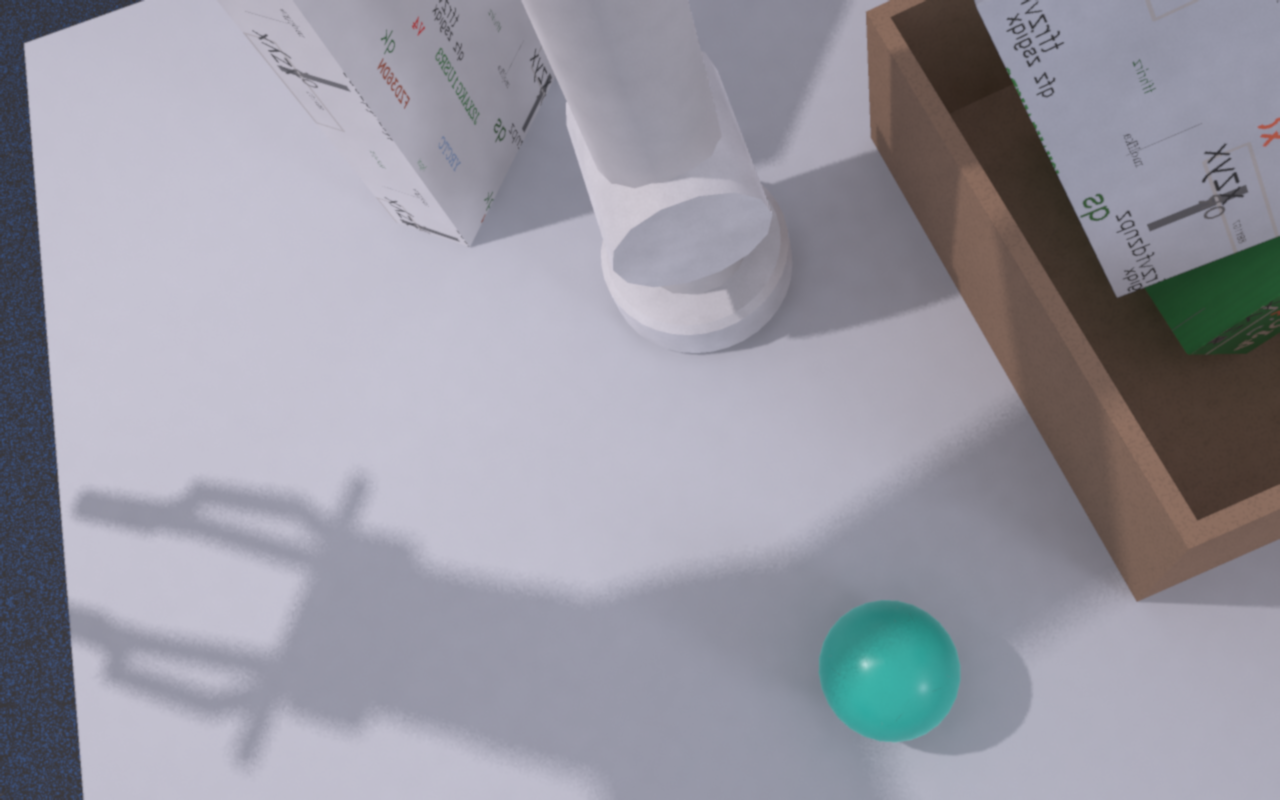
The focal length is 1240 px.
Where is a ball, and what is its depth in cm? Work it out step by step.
Location: (889, 671)
Edges: (889, 600), (889, 741)
Span in the image = 741 - 600 = 141 px
Physical span ~ 6.4 cm
Depth = focal length * physical span / span in the image = 1240 * 6.4 / 141 = 56.3 cm
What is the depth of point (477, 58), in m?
0.693
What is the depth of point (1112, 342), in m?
0.660
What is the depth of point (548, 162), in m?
0.769
